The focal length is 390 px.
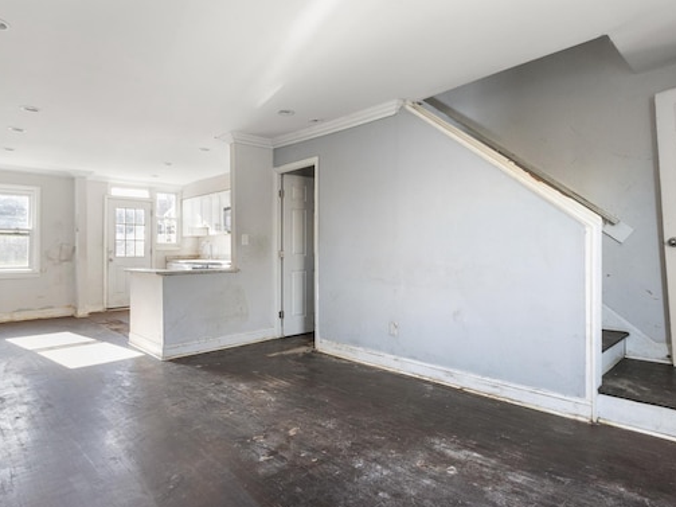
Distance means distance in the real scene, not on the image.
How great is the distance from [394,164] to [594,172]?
1.71m

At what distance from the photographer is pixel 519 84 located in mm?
3769

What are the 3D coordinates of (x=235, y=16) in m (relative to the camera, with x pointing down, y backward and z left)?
(-1.33, -2.27, 0.57)

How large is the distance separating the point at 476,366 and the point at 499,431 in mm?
717

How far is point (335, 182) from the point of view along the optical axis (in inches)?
162

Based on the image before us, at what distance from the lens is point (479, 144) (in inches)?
121

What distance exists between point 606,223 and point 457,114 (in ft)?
6.27

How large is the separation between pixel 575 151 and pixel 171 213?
7.25m

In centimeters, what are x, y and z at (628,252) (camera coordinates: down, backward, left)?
(-1, -313, -237)

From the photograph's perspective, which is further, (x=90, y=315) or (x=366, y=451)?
(x=90, y=315)

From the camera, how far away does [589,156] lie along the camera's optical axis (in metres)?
3.33

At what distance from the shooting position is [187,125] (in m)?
4.26

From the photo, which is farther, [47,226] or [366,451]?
[47,226]

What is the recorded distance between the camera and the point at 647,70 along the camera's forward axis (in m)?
3.02

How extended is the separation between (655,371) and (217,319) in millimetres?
3988

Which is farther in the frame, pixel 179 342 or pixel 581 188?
pixel 179 342

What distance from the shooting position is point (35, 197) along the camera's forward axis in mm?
6575

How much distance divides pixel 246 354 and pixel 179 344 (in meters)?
0.70

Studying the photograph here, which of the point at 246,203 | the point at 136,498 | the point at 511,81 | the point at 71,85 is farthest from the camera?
the point at 246,203

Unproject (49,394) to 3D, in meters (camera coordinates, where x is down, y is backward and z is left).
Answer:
(1.09, -3.06, 2.22)

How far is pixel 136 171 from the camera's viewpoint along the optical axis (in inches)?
266

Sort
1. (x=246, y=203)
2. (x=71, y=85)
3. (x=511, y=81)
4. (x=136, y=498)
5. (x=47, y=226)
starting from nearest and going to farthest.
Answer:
(x=136, y=498), (x=71, y=85), (x=511, y=81), (x=246, y=203), (x=47, y=226)

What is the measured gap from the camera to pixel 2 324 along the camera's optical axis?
6.06 meters
